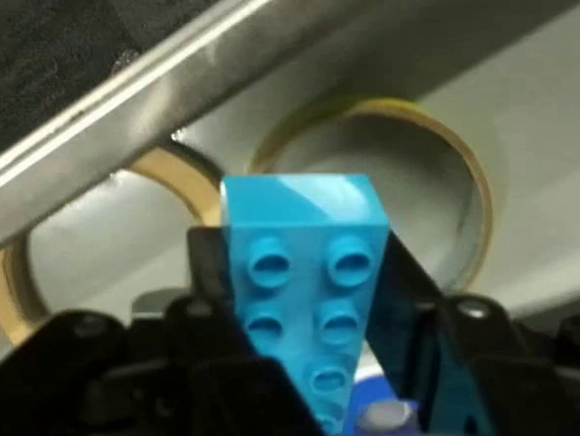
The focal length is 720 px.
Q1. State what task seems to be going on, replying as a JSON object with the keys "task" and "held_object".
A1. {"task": "holding or moving a toy block with a gripper", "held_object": "light blue studded toy block"}

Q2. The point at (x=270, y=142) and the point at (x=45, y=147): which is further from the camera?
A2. The point at (x=270, y=142)

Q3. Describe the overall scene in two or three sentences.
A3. A black gripper holds a light blue toy building block with round studs over a smooth grey surface. Two tan rings that look like rolls of tape lie on the surface behind it, and a shiny metal edge runs diagonally across the upper left. Past that edge, the top left corner is dark.

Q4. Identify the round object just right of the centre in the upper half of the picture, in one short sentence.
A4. It is a tan ring that looks like a roll of tape.

